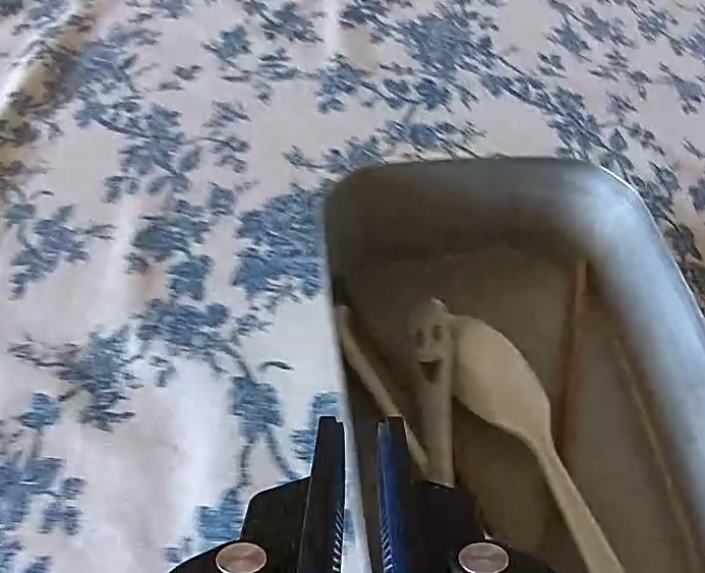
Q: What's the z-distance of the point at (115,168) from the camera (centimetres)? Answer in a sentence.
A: The point at (115,168) lies at roughly 30.3 centimetres from the camera.
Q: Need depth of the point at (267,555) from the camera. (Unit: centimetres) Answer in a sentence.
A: From the lens, the point at (267,555) is about 8.4 centimetres away.
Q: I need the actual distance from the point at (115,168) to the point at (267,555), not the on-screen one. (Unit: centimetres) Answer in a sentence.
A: The point at (267,555) lies at a distance from the point at (115,168) of about 26.4 centimetres.
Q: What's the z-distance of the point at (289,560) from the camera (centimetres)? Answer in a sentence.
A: Relative to the camera, the point at (289,560) sits at a depth of 8.4 centimetres.
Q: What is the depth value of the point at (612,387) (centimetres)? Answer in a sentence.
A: Seen from the camera, the point at (612,387) lies at a depth of 23.0 centimetres.
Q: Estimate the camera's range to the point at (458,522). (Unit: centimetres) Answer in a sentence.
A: From the lens, the point at (458,522) is about 9.1 centimetres away.
